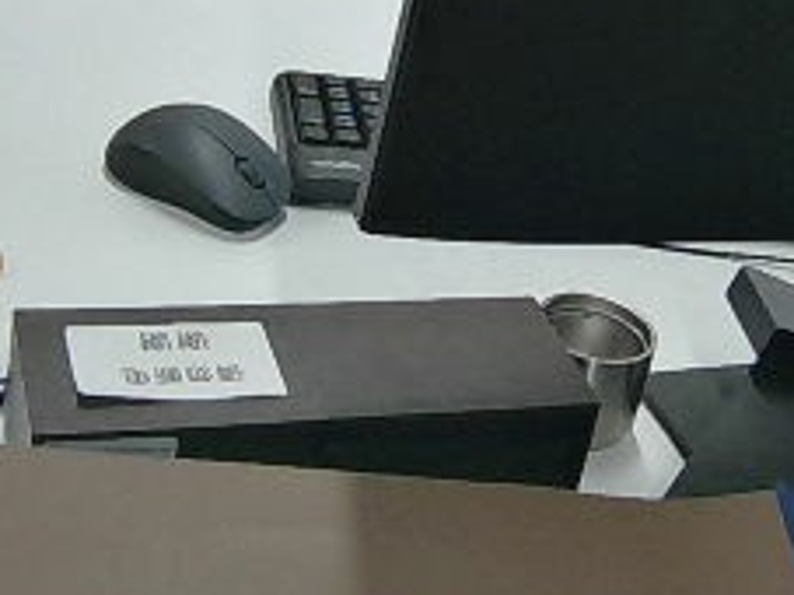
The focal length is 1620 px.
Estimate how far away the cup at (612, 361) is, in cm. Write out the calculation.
Real size ~ 6.1 cm
Edges: (588, 294), (632, 416)
Size in the image = sqrt((632 - 588)**2 + (416 - 294)**2) = 130 px
Depth = focal length * real size / size in the image = 1620 * 6.1 / 130 = 76.0 cm
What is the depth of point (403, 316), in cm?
69.3
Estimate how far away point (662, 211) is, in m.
0.648
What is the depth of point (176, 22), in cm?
107.2
